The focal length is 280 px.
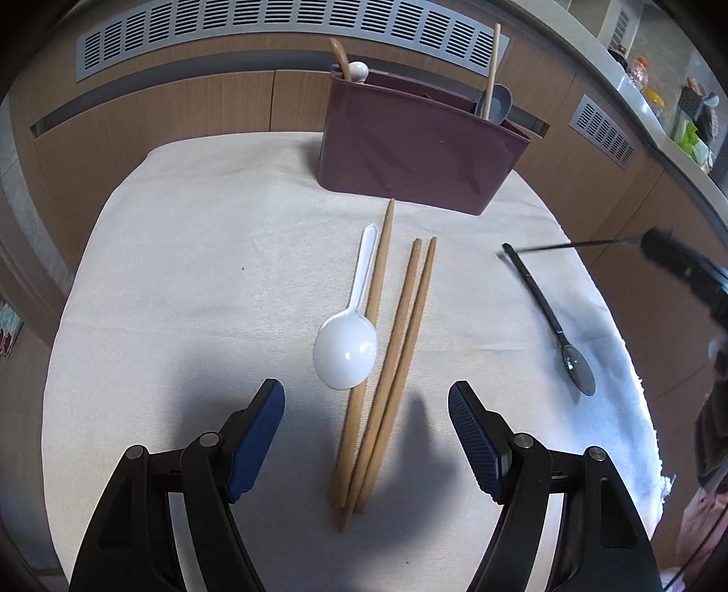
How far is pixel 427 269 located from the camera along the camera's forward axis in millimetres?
205

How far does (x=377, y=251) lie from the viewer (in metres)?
0.205

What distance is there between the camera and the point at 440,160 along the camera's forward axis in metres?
0.215

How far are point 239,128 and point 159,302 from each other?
278 millimetres

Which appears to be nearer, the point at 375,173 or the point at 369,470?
the point at 369,470

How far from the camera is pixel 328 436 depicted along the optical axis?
0.127 meters

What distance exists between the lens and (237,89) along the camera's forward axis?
0.241 meters

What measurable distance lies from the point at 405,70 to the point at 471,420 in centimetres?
38.8

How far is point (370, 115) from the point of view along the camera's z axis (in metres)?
0.175

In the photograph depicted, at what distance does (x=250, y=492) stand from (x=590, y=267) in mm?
934

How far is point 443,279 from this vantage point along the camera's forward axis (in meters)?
0.204

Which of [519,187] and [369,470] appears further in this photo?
[519,187]

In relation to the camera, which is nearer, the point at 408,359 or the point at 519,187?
the point at 408,359

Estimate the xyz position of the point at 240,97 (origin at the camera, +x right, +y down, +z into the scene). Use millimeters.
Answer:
(-156, -264, 252)

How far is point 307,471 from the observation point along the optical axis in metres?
0.115

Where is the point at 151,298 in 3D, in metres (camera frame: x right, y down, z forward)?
(-0.139, -0.006, 0.143)

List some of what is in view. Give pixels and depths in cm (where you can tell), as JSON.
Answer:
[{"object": "white plastic spoon", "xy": [347, 350], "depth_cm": 14.7}, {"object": "upright chopstick", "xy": [492, 68]}, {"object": "cream cloth", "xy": [190, 273], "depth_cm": 16.0}, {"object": "maroon utensil caddy", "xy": [409, 150], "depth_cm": 20.5}]

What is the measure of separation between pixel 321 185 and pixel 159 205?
153mm
